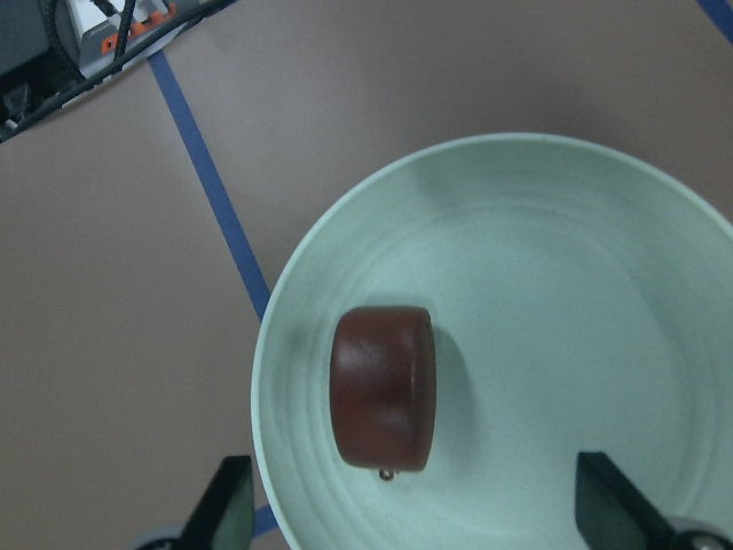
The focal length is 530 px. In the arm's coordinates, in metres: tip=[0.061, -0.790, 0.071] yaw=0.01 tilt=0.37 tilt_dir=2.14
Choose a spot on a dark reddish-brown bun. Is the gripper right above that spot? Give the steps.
Dark reddish-brown bun: at (384, 387)
Where the gripper would land: (422, 454)
Error right in the image ≈ -0.012 m
Error up in the image ≈ 0.023 m
Image right, in the arm's axes = (cos(yaw), sin(yaw)) = (cos(0.01), sin(0.01)) = (1.000, 0.010)
Image up, in the arm's axes = (-sin(yaw), cos(yaw)) = (-0.010, 1.000)
Move = error right × image right + error up × image up = -0.012 × (1.000, 0.010) + 0.023 × (-0.010, 1.000) = (-0.012, 0.023) m
Goal = tip + move = (0.061, -0.790) + (-0.012, 0.023) = (0.049, -0.767) m
Distance to move = √((-0.012)² + 0.023²) = 0.026 m
Lined up (within 0.02 m)? 0.026 ≥ 0.02, so no
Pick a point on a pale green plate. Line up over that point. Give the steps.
Pale green plate: at (550, 297)
Where the gripper would land: (422, 454)
Error right in the image ≈ 0.052 m
Error up in the image ≈ 0.059 m
Image right, in the arm's axes = (cos(yaw), sin(yaw)) = (cos(0.01), sin(0.01)) = (1.000, 0.010)
Image up, in the arm's axes = (-sin(yaw), cos(yaw)) = (-0.010, 1.000)
Move = error right × image right + error up × image up = 0.052 × (1.000, 0.010) + 0.059 × (-0.010, 1.000) = (0.051, 0.060) m
Goal = tip + move = (0.061, -0.790) + (0.051, 0.060) = (0.112, -0.730) m
Distance to move = √(0.051² + 0.060²) = 0.079 m
Lined up before moving (within 0.02 m)? 0.079 ≥ 0.02, so no
